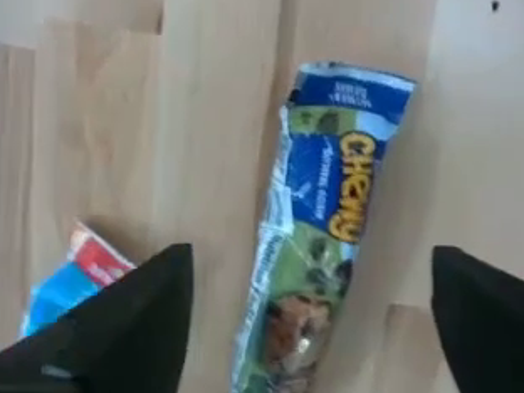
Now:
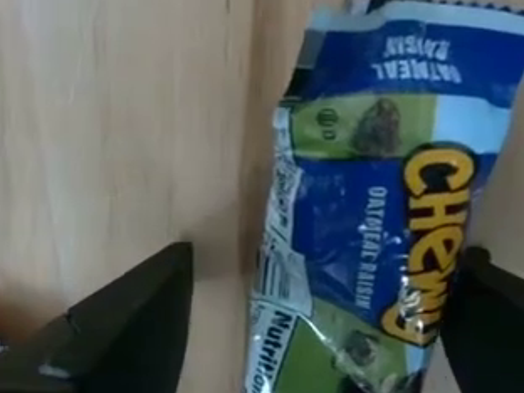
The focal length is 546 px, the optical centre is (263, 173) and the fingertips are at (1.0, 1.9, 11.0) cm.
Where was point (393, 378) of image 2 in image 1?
[334, 265]
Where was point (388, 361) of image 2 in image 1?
[332, 254]
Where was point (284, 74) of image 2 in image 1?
[287, 94]
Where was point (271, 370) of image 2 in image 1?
[268, 266]
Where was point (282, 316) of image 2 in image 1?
[276, 235]
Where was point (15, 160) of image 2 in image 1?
[139, 142]
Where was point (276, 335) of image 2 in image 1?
[272, 246]
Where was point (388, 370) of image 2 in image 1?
[332, 260]
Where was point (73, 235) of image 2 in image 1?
[162, 190]
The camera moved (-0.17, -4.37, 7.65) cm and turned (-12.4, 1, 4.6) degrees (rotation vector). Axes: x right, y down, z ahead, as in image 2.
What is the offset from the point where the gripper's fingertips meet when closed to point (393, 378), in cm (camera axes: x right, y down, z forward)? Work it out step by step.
Match in image 1: (334, 265)
Lens distortion: small
Without the rotation = (334, 265) rotated by (12.4, -1, -4.6) degrees = (326, 140)
Parallax in y = 140 − 378 = -238 px
Pixels from centre = 140 − 173 = -33 px
Depth = (focal length × move down − pixels from centre × move ahead) ÷ parallax = (546 × (-4.37) − (-33) × 7.65) ÷ (-238) = (-2386.02 − (-252.45)) ÷ (-238) = -2133.57 ÷ (-238) = 9.0 cm
Right of the camera = (x − centre x) × depth ÷ focal length = (393 − 263) × 9.0 ÷ 546 = 2.1 cm
Down from the camera = (y − centre y) × depth ÷ focal length = (378 − 173) × 9.0 ÷ 546 = 3.4 cm
From the fingertips = (right, down, depth) − fingertips = (2.1, 3.4, 9.0) − (1.0, 1.9, 11.0) = (1.1, 1.5, -2.0) cm
Would closing now pinch that exact spot? yes
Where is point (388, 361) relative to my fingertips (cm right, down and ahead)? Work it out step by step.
Match in image 1: (332, 254)
Lens distortion: small
Without the rotation = (332, 254) rotated by (12.4, -1, -4.6) degrees = (323, 130)
Parallax in y = 130 − 361 = -231 px
Pixels from centre = 130 − 173 = -43 px
Depth = (focal length × move down − pixels from centre × move ahead) ÷ parallax = (546 × (-4.37) − (-43) × 7.65) ÷ (-231) = (-2386.02 − (-328.95)) ÷ (-231) = -2057.07 ÷ (-231) = 8.9 cm
Right of the camera = (x − centre x) × depth ÷ focal length = (388 − 263) × 8.9 ÷ 546 = 2.0 cm
Down from the camera = (y − centre y) × depth ÷ focal length = (361 − 173) × 8.9 ÷ 546 = 3.1 cm
From the fingertips = (right, down, depth) − fingertips = (2.0, 3.1, 8.9) − (1.0, 1.9, 11.0) = (1.0, 1.2, -2.1) cm
Would closing now pinch that exact spot? yes
